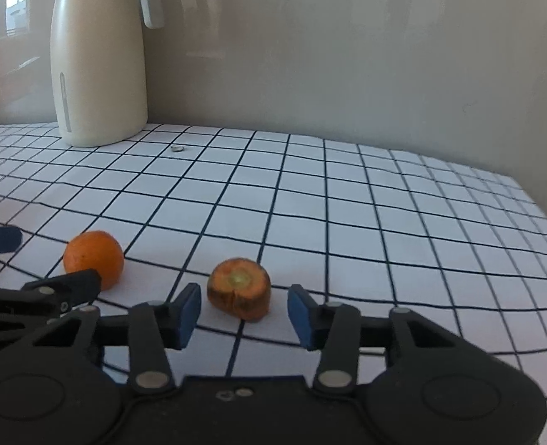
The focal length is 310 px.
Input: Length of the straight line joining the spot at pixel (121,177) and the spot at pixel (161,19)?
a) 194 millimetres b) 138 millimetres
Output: a
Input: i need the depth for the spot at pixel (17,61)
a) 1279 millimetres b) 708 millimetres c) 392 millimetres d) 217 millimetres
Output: c
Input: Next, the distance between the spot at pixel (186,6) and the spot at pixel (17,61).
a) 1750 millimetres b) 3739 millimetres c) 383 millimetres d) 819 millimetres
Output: c
